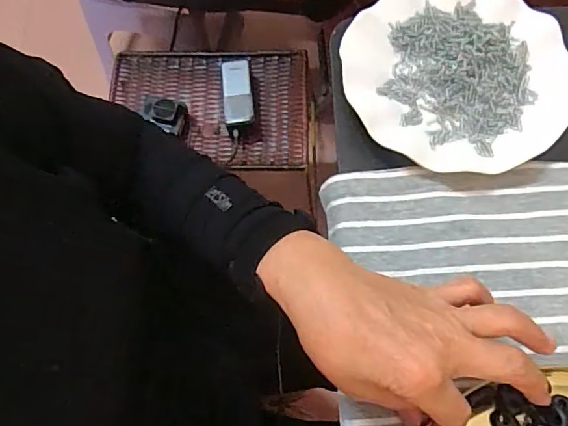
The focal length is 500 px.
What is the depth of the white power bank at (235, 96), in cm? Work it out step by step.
Edges: (234, 59), (240, 124)
True size ≈ 11.5 cm
Size in the image = √((240 - 234)² + (124 - 59)²) = 65 px
Depth = focal length × true size / size in the image = 500 × 11.5 / 65 = 88.5 cm
